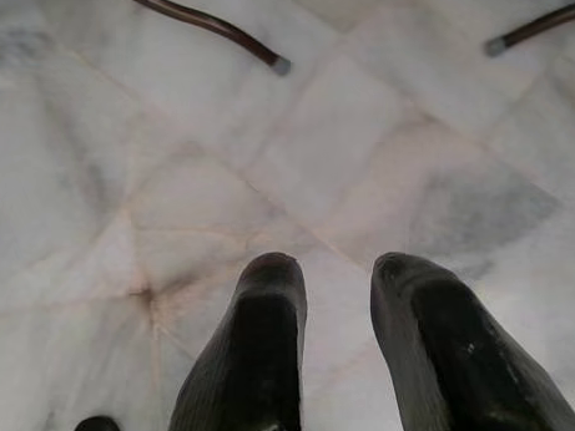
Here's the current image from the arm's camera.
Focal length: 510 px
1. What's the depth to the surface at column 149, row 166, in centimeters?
Around 78.7 cm.
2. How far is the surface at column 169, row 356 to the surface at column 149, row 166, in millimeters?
approx 296 mm
